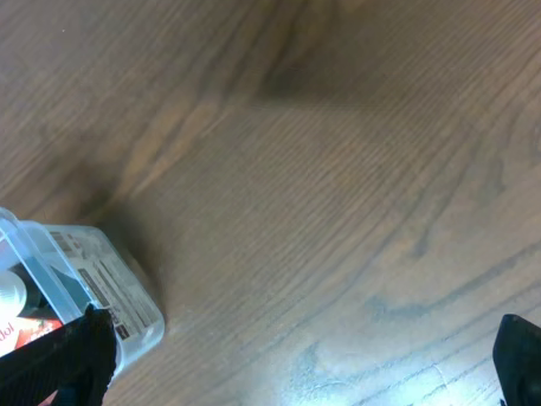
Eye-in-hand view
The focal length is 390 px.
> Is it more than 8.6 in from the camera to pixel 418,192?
yes
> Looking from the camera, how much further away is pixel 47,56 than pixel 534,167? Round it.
3 in
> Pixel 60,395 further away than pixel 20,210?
no
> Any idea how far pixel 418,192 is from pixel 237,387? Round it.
8 in
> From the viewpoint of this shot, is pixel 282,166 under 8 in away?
no
